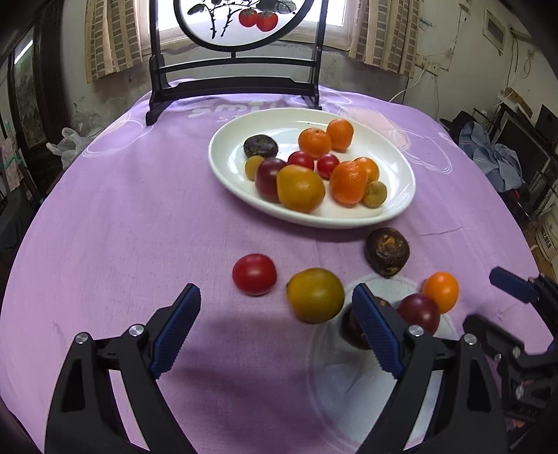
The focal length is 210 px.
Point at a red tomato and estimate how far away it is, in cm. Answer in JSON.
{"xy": [254, 273], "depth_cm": 14.7}
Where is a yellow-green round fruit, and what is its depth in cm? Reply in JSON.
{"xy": [314, 290], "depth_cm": 13.5}
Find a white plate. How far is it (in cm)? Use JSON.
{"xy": [283, 125], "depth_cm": 31.2}
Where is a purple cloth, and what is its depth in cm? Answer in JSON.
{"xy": [138, 221], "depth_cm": 19.1}
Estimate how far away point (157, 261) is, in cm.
16.8
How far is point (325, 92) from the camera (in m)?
0.47
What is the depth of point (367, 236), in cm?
18.5
